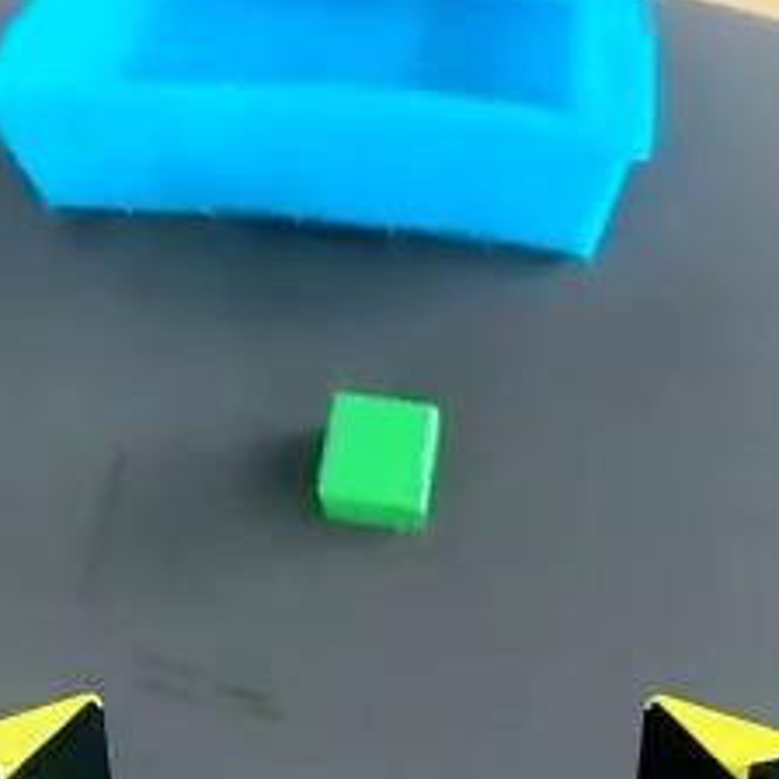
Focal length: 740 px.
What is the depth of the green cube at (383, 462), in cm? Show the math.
True size ≈ 3.2 cm
Edges: (317, 453), (434, 470)
Apparent size = √((434 - 317)² + (470 - 453)²) = 118 px
Distance = focal length · true size / apparent size = 740 · 3.2 / 118 = 20.1 cm
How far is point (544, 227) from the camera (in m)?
0.239
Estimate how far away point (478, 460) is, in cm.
23.0
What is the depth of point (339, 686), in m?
0.210
